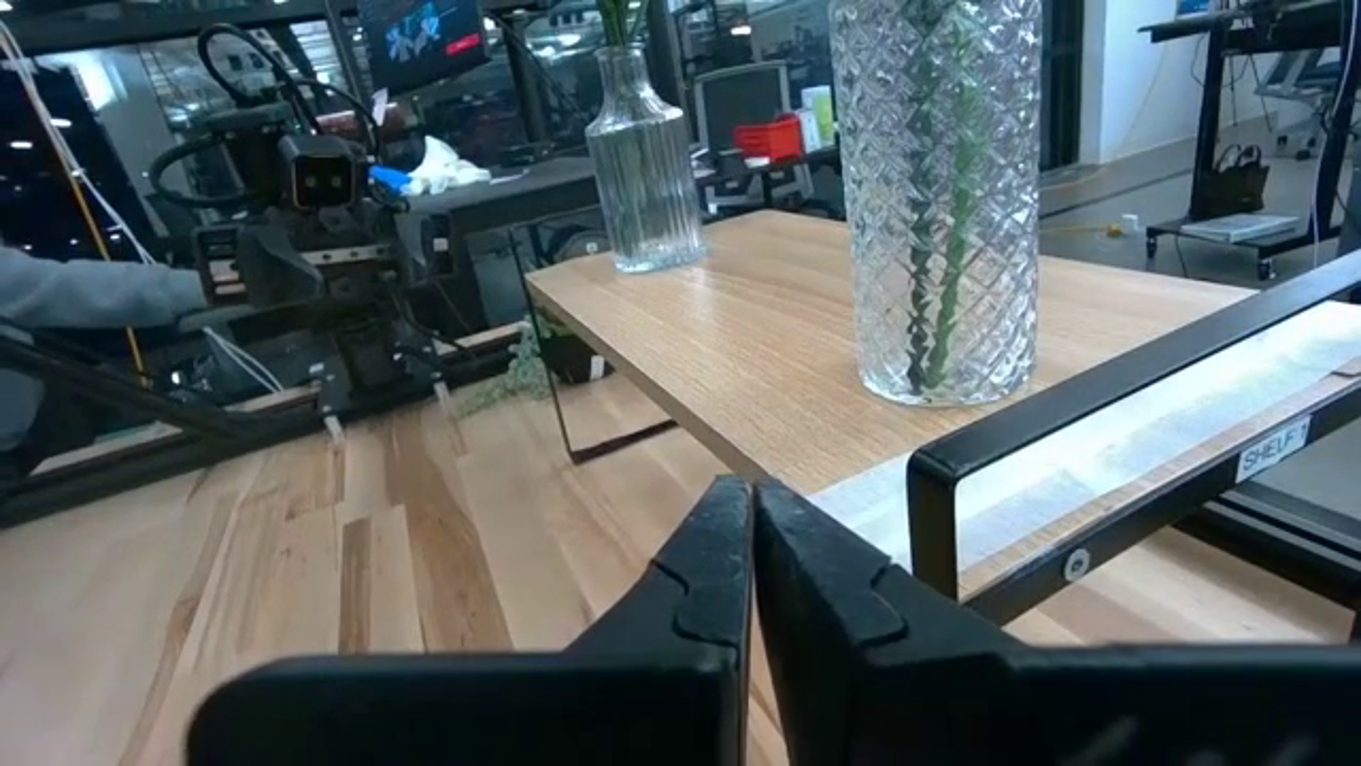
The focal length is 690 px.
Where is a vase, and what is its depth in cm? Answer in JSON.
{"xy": [932, 56], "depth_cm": 17.1}
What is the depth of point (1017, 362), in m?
0.204
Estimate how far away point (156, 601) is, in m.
0.454
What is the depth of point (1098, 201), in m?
3.992
